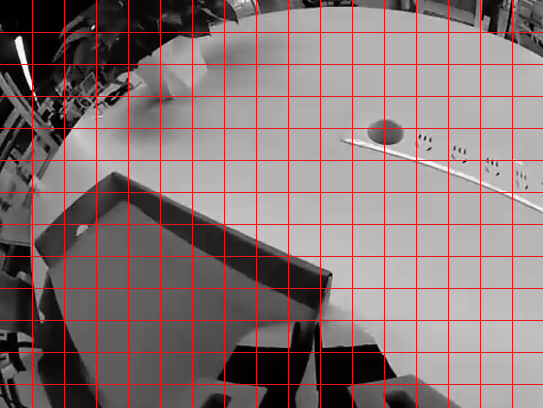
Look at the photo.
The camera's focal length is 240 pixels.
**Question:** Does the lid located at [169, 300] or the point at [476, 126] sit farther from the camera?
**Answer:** The point at [476, 126].

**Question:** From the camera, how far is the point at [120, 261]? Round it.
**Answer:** Approximately 8 inches.

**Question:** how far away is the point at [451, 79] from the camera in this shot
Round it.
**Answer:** Approximately 10 inches.

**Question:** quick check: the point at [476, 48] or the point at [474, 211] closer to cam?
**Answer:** The point at [474, 211].

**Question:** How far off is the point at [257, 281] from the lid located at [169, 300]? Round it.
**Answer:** Approximately 3 inches.

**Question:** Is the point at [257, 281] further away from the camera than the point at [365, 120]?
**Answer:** No.

